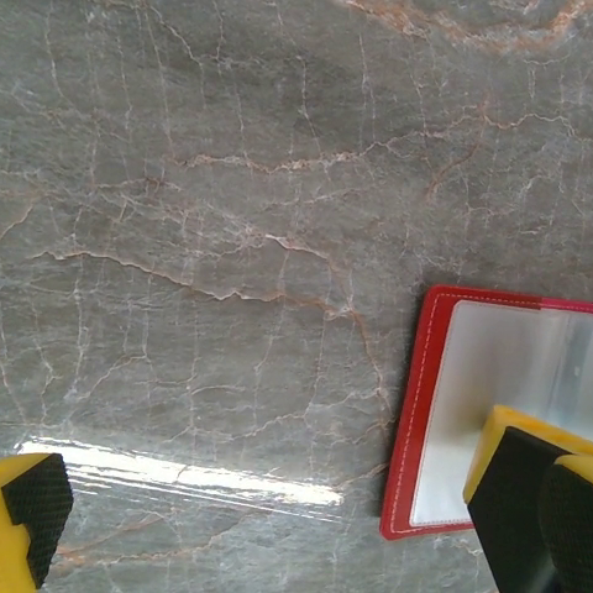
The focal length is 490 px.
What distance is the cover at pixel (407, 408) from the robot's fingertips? I estimate 0.102 m.
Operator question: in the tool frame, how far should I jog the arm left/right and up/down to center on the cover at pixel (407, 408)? The gripper should go 0.039 m to the right and 0.048 m down.
